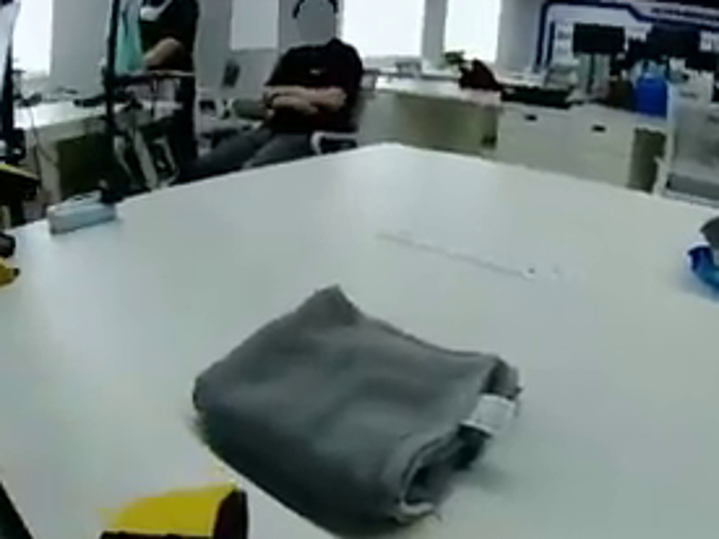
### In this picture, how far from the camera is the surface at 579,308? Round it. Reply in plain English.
Close to 56 cm.

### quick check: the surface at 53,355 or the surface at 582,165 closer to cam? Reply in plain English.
I'd say the surface at 53,355.

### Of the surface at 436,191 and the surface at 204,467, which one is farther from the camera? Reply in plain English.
The surface at 436,191 is further.

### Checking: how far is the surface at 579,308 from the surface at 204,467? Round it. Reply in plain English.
It's about 41 cm.

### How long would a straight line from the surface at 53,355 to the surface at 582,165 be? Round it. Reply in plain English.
276 cm

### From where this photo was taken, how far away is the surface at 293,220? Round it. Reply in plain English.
It's roughly 83 cm from the lens.

